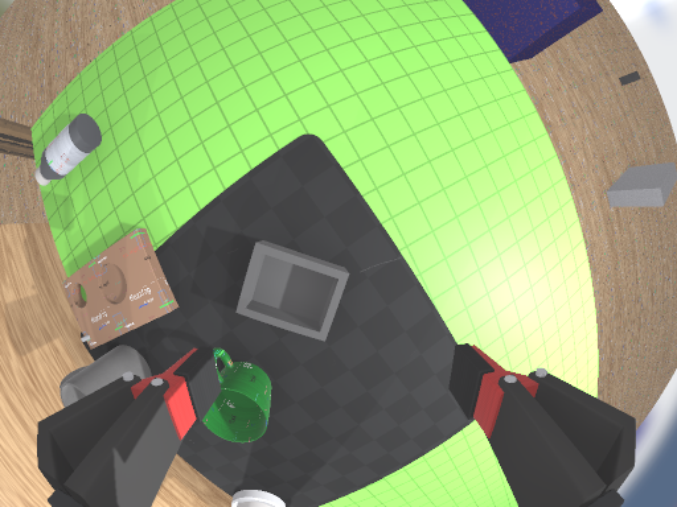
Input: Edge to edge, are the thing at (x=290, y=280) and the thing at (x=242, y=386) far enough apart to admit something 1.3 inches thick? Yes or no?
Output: Yes.
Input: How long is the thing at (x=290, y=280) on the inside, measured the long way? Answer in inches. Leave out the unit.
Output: 3.0
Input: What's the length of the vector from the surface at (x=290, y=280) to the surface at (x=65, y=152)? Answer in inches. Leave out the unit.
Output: 12.9
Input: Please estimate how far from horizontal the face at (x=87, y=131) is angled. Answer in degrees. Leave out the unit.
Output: 90
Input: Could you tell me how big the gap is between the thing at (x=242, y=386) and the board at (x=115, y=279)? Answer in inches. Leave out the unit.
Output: 2.5
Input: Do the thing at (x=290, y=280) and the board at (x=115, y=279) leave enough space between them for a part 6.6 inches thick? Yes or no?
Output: No.
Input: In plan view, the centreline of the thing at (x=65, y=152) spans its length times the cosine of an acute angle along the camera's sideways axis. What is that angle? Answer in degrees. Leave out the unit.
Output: 24
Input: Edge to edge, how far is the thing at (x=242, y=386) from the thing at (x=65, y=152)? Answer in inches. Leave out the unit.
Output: 11.3
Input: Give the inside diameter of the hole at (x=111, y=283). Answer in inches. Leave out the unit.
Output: 2.0
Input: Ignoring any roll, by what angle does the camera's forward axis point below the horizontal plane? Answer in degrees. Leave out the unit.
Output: 83
